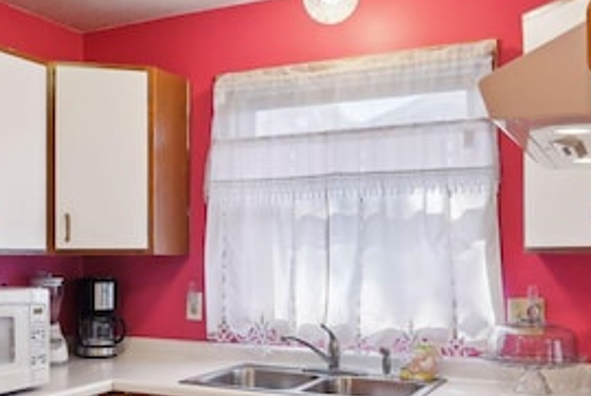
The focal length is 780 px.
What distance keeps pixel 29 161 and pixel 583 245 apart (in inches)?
72.8

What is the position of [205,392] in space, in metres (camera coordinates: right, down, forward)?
(-0.30, 0.64, 2.51)

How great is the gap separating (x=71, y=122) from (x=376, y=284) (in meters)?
1.30

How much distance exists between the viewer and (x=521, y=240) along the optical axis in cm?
284

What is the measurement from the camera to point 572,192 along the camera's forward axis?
2.47 meters

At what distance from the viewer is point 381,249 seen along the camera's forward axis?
2.96 m

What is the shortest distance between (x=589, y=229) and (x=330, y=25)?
124cm

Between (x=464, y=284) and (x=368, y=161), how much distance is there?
1.85 ft

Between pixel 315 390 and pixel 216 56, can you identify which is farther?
pixel 216 56

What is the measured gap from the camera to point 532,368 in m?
2.61

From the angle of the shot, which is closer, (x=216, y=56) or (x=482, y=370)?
(x=482, y=370)

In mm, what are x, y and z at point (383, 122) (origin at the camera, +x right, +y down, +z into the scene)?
(311, -272, 2991)

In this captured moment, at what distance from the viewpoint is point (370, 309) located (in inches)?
117

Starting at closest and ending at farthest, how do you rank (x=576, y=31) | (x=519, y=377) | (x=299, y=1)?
(x=576, y=31), (x=519, y=377), (x=299, y=1)

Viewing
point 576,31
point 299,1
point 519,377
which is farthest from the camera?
point 299,1

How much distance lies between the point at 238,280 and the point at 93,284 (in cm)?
62

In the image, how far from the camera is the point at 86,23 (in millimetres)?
3448

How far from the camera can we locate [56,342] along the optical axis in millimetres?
2952

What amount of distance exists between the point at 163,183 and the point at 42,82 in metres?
0.61

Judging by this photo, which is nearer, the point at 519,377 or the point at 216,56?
the point at 519,377

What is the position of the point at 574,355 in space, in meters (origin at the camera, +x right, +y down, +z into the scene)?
(0.89, 0.51, 2.65)

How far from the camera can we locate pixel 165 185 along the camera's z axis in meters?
3.12

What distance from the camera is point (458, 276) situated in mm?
2865
